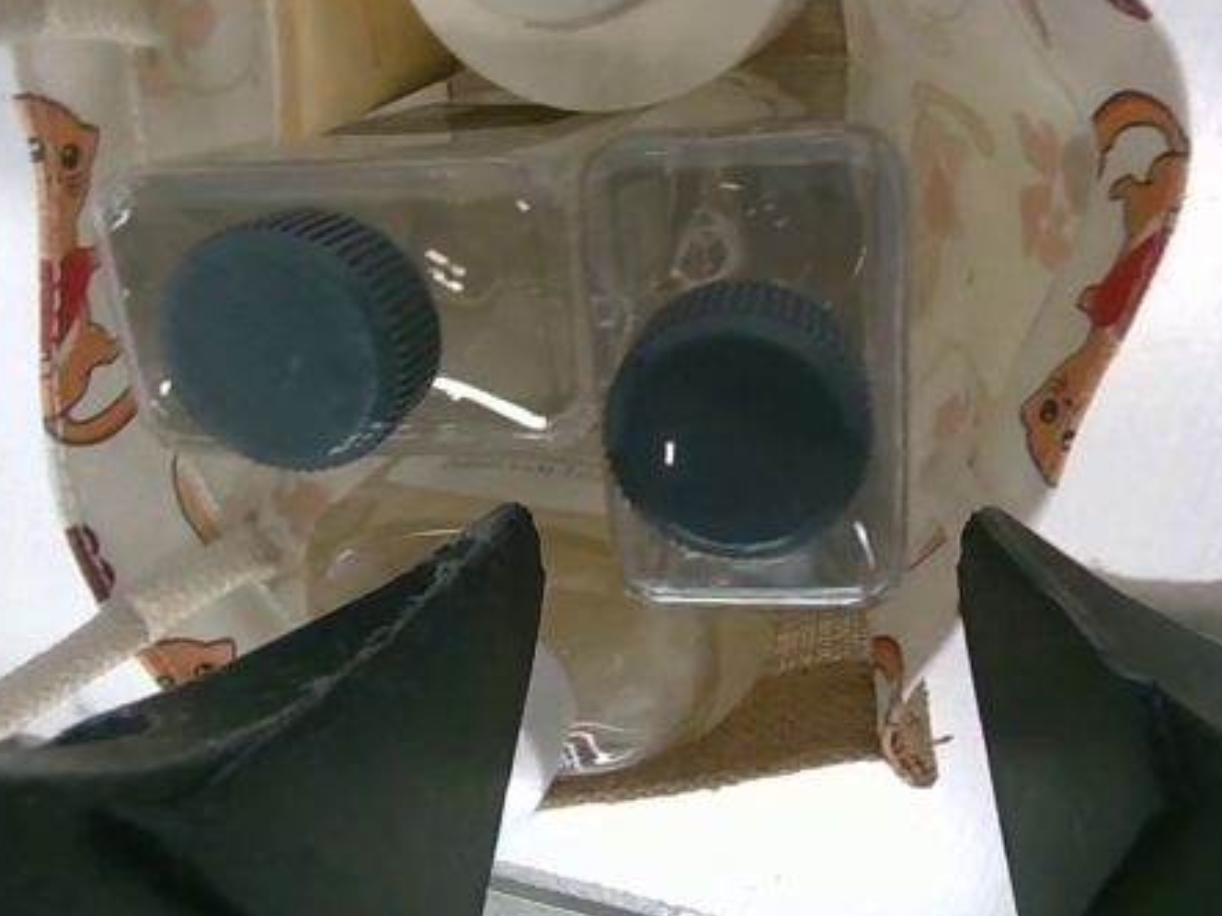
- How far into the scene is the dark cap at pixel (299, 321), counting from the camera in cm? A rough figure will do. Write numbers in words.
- fourteen centimetres
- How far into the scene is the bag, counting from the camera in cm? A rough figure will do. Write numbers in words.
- nineteen centimetres
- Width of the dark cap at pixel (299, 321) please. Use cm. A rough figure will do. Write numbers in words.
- four centimetres
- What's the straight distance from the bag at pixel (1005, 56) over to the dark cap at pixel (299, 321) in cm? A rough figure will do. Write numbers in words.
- twelve centimetres
